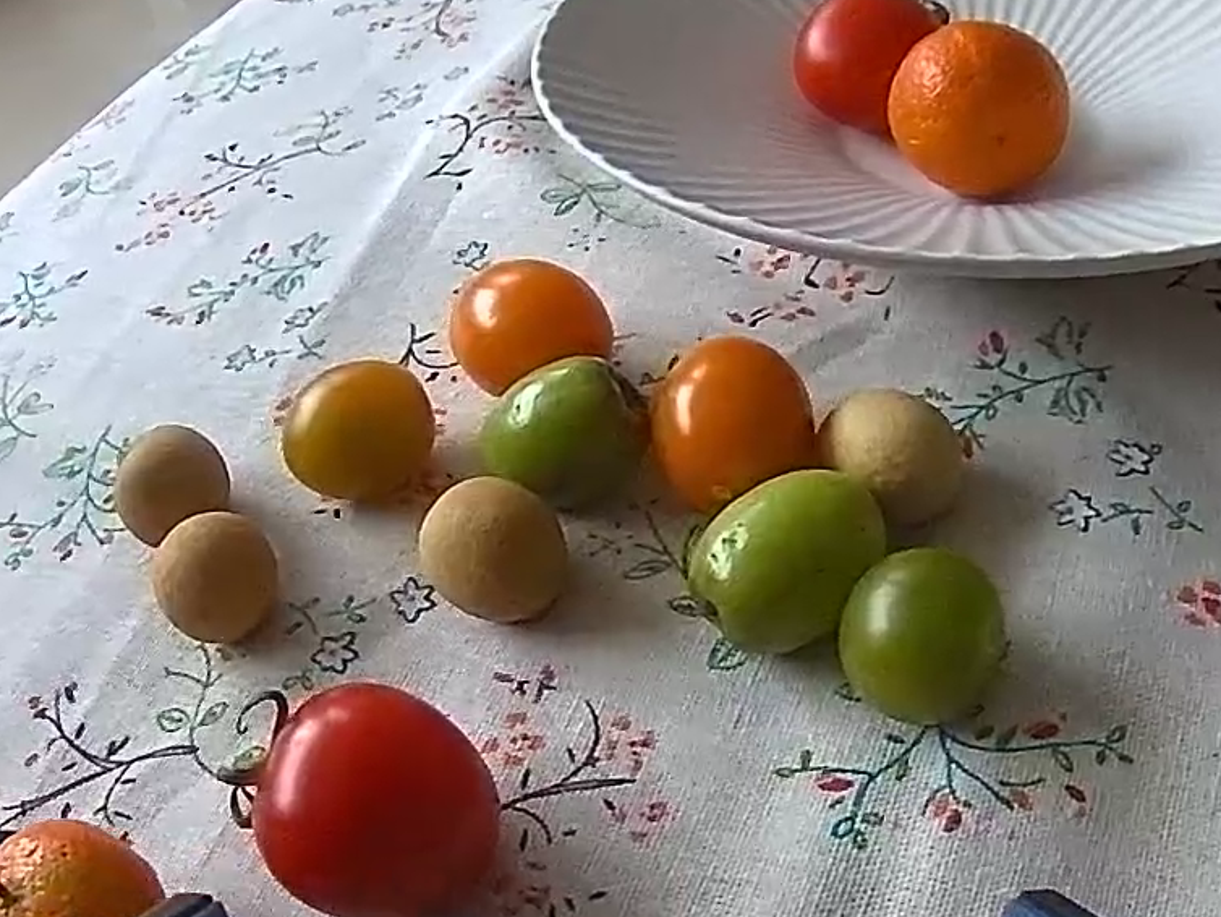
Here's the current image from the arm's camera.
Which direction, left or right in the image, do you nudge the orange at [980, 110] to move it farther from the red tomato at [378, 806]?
right
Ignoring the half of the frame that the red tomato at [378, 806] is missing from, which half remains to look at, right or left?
left
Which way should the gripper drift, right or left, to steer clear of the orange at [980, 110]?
left
